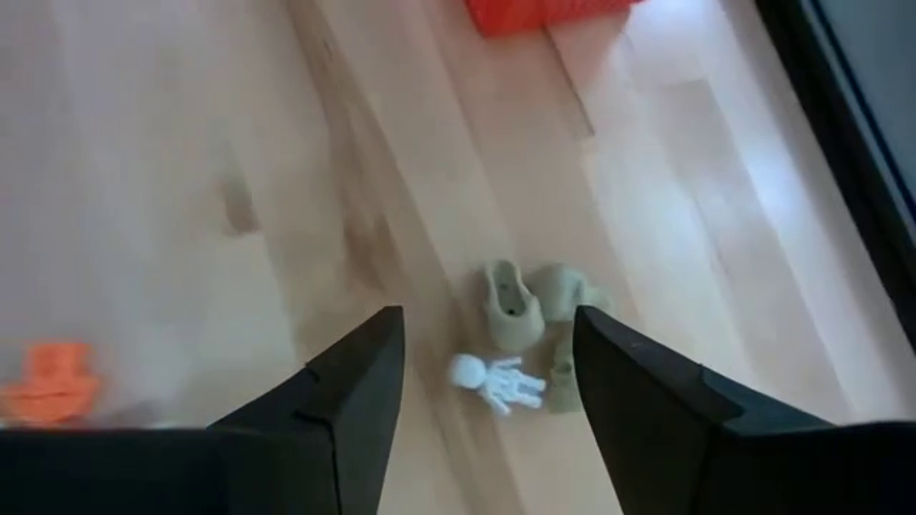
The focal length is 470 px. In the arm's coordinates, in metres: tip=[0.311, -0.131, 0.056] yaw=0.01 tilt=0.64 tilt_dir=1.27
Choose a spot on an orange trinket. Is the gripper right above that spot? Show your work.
Orange trinket: pixel (53, 375)
Going straight down, the gripper lands at: (445, 350)
Error right in the image ≈ -0.119 m
Error up in the image ≈ -0.010 m
Image right, in the arm's axes = (cos(yaw), sin(yaw)) = (cos(0.01), sin(0.01)) = (1.000, 0.010)
Image up, in the arm's axes = (-sin(yaw), cos(yaw)) = (-0.010, 1.000)
Move = error right × image right + error up × image up = -0.119 × (1.000, 0.010) + (-0.010) × (-0.010, 1.000) = (-0.119, -0.011) m
Goal = tip + move = (0.311, -0.131) + (-0.119, -0.011) = (0.192, -0.142) m
Length of the move = √((-0.119)² + (-0.011)²) = 0.120 m
Lined up (within 0.02 m)? 0.120 ≥ 0.02, so no
